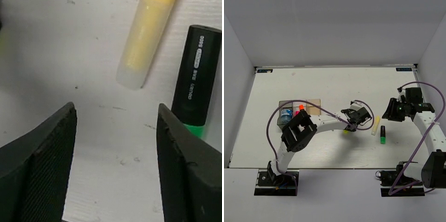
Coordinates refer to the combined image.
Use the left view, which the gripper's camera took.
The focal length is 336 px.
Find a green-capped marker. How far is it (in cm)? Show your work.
Position in the image: (196, 71)
Opposite edges: (177, 76), (214, 84)
Apparent size = √((214 − 177)² + (84 − 76)²) = 38 px
Real size ≈ 2.7 cm
Distance = focal length × real size / apparent size = 336 × 2.7 / 38 = 23.9 cm
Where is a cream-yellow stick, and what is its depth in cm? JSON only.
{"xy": [155, 8], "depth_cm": 23.0}
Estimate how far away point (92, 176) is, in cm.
33.5
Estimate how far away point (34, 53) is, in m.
0.310
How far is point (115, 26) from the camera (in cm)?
26.6
